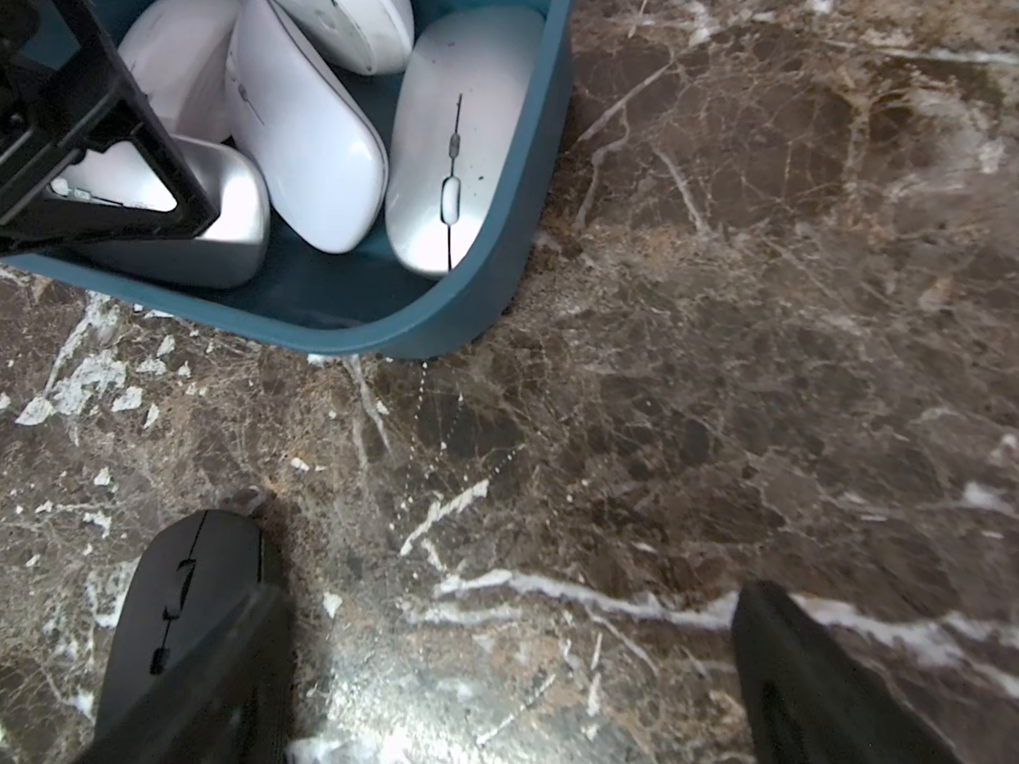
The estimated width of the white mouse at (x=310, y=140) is 0.047 m.
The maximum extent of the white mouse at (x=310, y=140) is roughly 0.097 m.
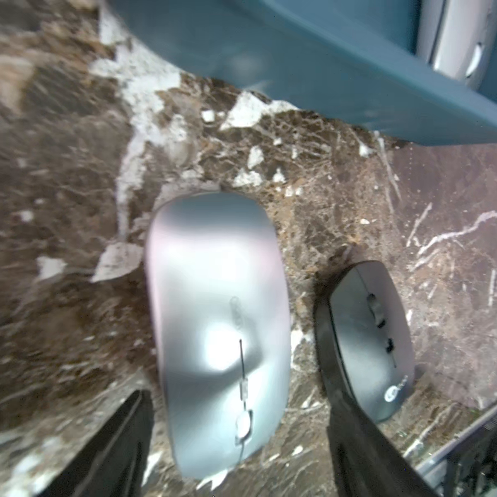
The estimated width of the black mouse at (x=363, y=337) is 0.056 m.
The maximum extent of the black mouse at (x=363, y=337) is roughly 0.082 m.
